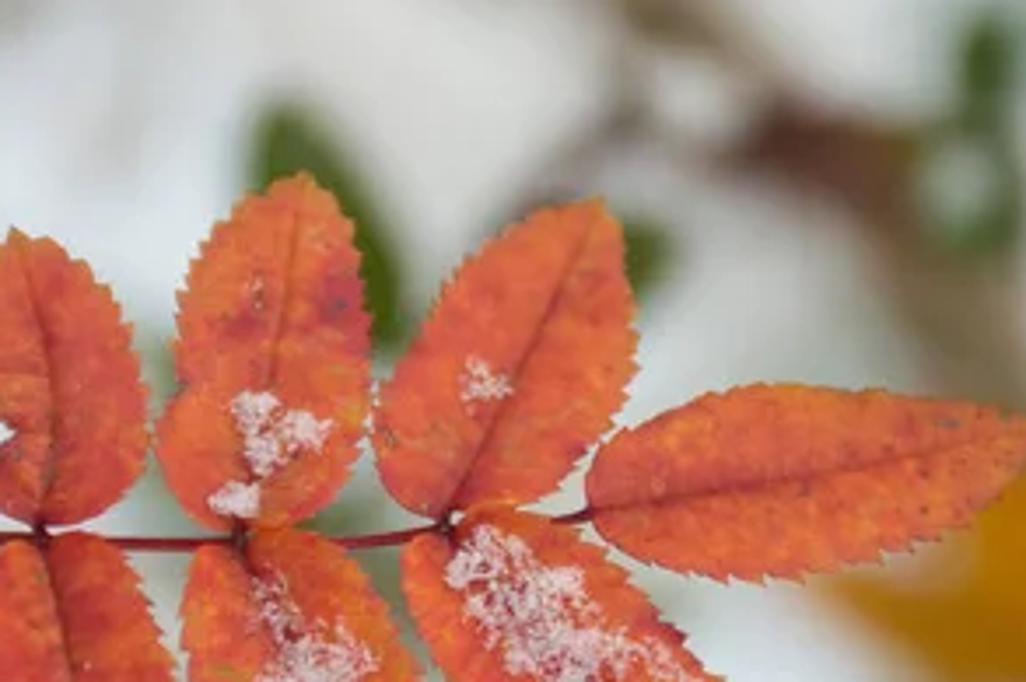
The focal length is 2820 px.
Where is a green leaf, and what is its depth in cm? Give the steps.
Pixel: (355, 194)
Edges: (274, 103), (407, 330)
Size in pixels = √((407 - 274)² + (330 - 103)²) = 263 px
True size ≈ 1.4 cm
Distance = focal length × true size / size in pixels = 2820 × 1.4 / 263 = 15.0 cm
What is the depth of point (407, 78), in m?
0.24
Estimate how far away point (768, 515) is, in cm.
9.9
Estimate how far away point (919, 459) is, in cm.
9.8
